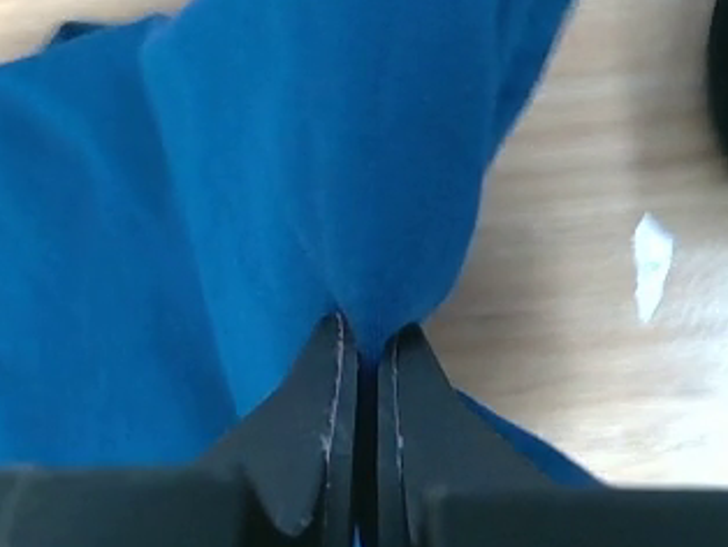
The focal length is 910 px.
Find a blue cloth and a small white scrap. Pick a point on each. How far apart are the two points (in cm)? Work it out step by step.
Blue cloth: pixel (144, 200), depth ~ 27.4 cm
Small white scrap: pixel (650, 239), depth ~ 26.7 cm
Gap across the image ~ 15.1 cm
Depth gap = 27.4 - 26.7 = 0.7 cm
Distance = sqrt(gap across the image**2 + depth gap**2) = sqrt(15.1**2 + 0.7**2) = 15.1 cm
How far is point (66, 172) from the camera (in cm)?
28.0
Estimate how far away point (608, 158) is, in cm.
26.7
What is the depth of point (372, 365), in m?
0.12
